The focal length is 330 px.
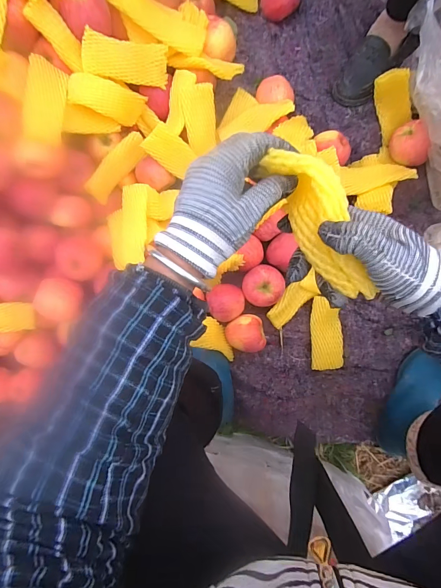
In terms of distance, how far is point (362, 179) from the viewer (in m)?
0.64

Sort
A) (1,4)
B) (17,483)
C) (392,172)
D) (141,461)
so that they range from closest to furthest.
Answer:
1. (17,483)
2. (141,461)
3. (1,4)
4. (392,172)

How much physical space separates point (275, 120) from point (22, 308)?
2.039 ft

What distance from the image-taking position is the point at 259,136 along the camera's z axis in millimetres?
236

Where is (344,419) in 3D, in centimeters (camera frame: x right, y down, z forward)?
(25.6, 25.9, 67.1)

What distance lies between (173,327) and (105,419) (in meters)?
0.07

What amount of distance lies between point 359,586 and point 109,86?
748 mm

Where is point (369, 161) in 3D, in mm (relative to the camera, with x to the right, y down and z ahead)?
(301, -268, 658)

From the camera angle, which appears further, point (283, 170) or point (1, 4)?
point (1, 4)

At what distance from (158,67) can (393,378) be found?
2.536 feet

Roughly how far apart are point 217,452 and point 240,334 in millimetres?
243

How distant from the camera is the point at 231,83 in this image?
2.359ft

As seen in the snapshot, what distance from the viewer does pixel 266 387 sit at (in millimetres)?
687

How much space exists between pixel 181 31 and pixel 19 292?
1.941ft

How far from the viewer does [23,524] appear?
0.623 ft

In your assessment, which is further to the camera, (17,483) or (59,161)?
(59,161)

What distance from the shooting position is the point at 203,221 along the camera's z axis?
0.23m

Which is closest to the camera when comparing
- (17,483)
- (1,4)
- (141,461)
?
(17,483)

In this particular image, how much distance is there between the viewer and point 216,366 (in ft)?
2.08

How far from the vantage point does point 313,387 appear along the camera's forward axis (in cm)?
68.3

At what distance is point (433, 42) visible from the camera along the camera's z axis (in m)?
0.49

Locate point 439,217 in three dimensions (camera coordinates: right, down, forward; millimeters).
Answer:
(459, -160, 684)

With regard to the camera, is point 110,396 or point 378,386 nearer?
point 110,396
